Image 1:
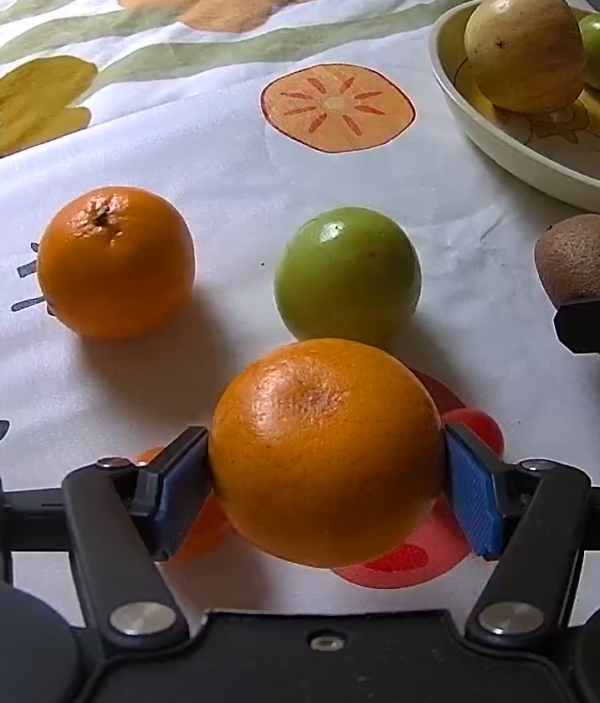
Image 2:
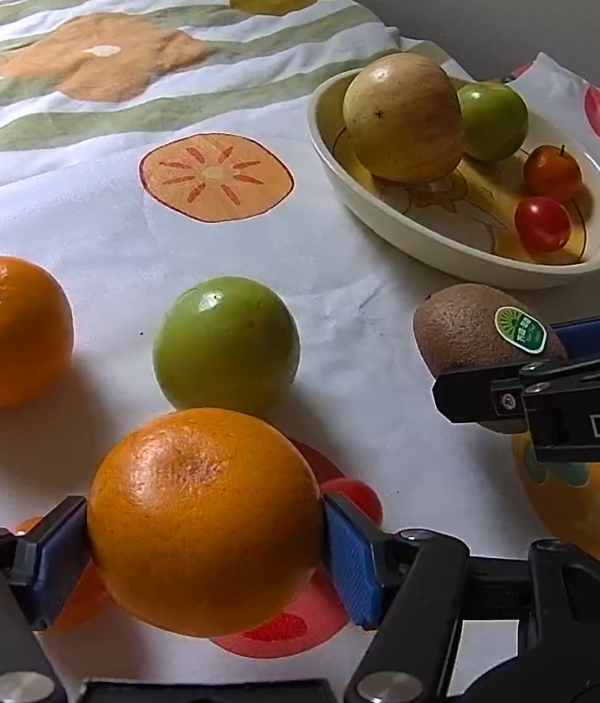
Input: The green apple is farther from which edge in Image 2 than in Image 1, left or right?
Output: right
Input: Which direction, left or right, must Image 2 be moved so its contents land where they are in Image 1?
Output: right
